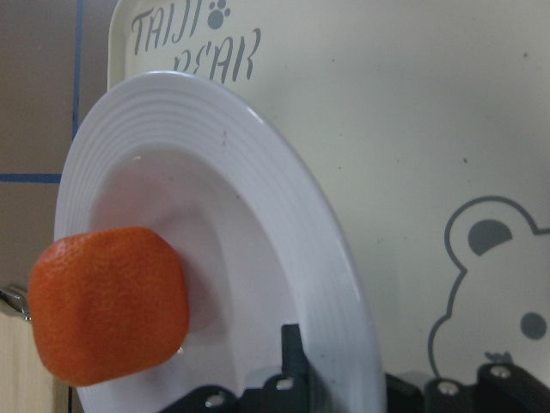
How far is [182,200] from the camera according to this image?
0.181 m

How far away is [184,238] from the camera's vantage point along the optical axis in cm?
19.3

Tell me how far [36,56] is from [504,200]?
0.458m

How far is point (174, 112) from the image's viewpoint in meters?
0.152

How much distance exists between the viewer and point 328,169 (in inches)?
8.39

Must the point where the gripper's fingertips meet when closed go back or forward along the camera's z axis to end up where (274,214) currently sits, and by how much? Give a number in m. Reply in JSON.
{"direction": "back", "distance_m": 0.032}

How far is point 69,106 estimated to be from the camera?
1.244 ft

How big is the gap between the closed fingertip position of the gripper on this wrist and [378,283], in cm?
5.6

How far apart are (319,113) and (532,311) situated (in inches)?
5.31

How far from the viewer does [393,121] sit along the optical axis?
0.635 feet

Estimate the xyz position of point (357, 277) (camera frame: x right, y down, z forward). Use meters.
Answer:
(0.022, 0.019, 0.110)

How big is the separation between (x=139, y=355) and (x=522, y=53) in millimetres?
208

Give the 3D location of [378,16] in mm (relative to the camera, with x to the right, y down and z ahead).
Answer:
(51, -94, 199)

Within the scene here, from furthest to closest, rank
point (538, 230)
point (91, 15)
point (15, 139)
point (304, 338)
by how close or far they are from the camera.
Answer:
point (15, 139), point (91, 15), point (538, 230), point (304, 338)

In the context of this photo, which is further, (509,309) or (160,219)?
(160,219)

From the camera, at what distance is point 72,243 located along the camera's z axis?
0.574 feet

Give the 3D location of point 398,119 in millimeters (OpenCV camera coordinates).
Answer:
(58, -42, 192)

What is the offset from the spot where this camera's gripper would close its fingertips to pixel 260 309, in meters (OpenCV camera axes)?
(-0.018, -0.015, 0.007)

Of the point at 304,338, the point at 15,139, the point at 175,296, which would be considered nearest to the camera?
the point at 304,338

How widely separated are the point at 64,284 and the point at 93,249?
0.018 metres

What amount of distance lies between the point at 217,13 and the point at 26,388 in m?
0.413

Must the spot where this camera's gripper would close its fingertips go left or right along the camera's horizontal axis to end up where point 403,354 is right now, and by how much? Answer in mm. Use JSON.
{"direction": "right", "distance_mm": 48}

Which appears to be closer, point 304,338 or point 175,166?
point 304,338

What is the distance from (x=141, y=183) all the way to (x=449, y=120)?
0.144 m

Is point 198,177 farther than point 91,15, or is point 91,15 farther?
point 91,15

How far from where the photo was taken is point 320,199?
0.115 metres

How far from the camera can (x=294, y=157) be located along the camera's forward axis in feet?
0.390
